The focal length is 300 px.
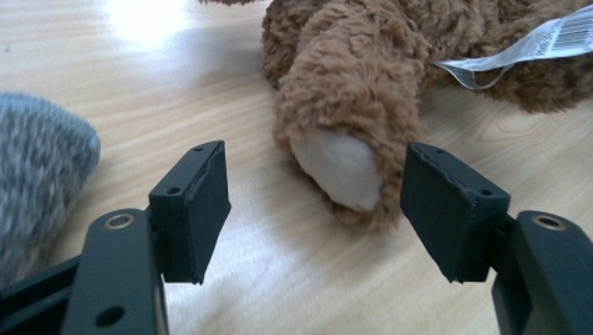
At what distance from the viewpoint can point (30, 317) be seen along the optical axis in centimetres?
5.7

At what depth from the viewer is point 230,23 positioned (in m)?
0.264

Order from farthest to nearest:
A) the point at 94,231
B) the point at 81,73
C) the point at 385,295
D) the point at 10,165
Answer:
the point at 81,73, the point at 385,295, the point at 10,165, the point at 94,231

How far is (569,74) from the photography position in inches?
6.07

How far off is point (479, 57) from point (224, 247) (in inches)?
6.81

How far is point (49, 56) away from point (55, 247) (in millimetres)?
146

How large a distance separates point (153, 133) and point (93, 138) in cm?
4.3

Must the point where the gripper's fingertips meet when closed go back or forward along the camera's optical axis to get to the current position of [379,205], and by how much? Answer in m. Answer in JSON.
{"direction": "forward", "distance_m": 0.032}

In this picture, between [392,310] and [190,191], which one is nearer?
[190,191]

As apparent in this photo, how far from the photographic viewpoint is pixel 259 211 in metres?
0.156

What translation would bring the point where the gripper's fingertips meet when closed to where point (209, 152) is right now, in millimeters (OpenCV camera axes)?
(-33, 0, -11)

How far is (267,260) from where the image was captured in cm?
14.1

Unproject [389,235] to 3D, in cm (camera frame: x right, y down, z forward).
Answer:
(4.9, 3.5, 15.9)

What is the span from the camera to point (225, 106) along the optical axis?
0.200 metres

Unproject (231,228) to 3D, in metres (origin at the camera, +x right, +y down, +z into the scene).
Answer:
(-0.032, 0.030, 0.148)

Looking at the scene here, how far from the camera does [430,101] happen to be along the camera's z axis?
0.235m

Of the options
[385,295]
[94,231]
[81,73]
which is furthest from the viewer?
[81,73]

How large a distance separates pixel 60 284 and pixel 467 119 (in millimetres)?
252

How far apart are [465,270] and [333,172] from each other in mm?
71

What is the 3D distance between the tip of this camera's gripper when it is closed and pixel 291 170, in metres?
0.069

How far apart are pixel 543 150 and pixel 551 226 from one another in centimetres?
20.1

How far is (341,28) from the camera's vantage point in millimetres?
142

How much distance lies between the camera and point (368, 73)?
13.1 cm

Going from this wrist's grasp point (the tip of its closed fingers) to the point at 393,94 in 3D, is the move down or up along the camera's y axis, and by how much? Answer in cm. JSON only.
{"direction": "up", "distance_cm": 2.7}

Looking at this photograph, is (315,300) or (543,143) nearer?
(315,300)

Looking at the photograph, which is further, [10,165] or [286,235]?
[286,235]

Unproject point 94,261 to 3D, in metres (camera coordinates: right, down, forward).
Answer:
(-0.040, 0.019, 0.060)
